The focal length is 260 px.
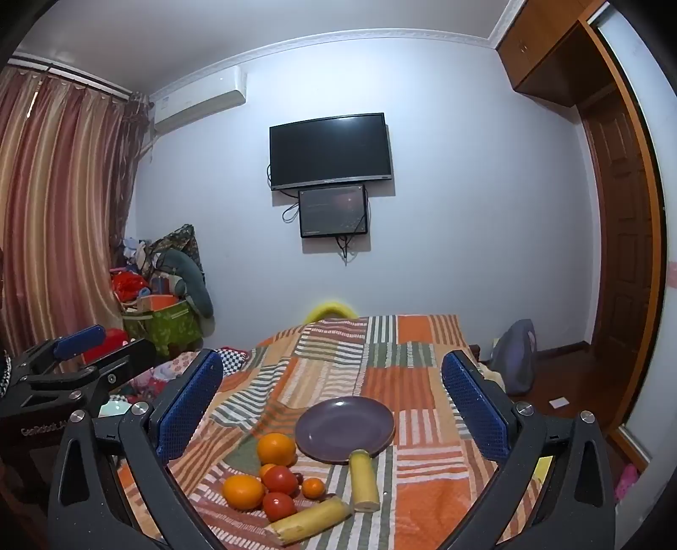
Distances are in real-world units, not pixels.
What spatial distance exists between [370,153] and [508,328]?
1460mm

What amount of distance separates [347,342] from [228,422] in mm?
433

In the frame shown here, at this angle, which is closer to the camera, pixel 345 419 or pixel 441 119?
pixel 345 419

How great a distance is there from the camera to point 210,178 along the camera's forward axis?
1633 millimetres

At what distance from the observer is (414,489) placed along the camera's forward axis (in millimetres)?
275

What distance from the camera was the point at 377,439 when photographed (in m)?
0.406

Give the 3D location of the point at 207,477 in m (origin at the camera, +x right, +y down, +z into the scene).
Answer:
(-0.200, 0.319, 0.301)

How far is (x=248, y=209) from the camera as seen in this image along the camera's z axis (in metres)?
1.624

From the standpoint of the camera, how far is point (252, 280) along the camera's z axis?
1.689 metres

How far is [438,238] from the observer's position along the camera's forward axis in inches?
57.84

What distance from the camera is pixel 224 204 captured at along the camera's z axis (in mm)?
1644

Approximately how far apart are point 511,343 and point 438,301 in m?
0.556

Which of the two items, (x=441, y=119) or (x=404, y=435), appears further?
(x=441, y=119)

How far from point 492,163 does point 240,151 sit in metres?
1.691

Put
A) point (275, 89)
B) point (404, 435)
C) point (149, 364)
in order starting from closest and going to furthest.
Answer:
point (149, 364) → point (404, 435) → point (275, 89)

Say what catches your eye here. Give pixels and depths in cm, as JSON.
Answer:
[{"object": "purple plate", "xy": [345, 428], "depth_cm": 45.6}, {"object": "blue-grey bag", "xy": [514, 356], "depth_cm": 122.7}]

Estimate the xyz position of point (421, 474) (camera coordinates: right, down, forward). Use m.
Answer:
(0.140, 0.298, 0.303)

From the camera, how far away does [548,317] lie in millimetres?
1413
